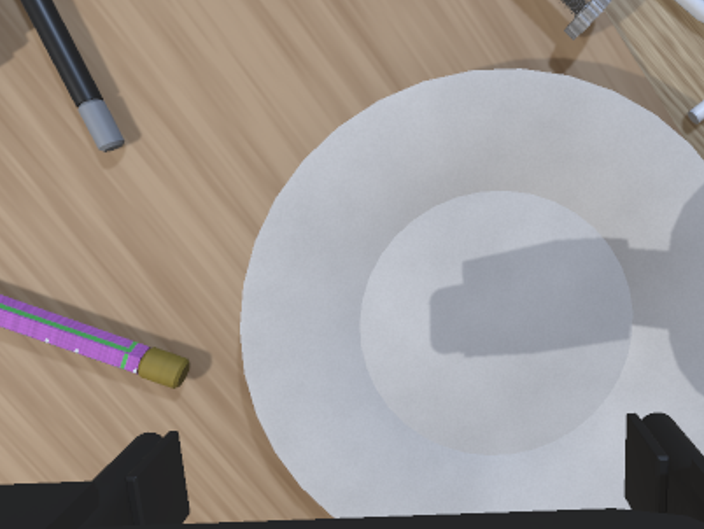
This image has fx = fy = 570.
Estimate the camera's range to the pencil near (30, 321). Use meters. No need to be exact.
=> 0.19m
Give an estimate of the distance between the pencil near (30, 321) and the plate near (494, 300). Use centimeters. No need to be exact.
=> 14cm
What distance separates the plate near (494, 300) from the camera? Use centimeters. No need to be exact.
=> 18cm
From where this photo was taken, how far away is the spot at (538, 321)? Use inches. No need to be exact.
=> 7in
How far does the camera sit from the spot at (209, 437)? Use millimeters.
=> 199mm
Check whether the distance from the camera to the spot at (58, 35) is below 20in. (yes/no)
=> yes
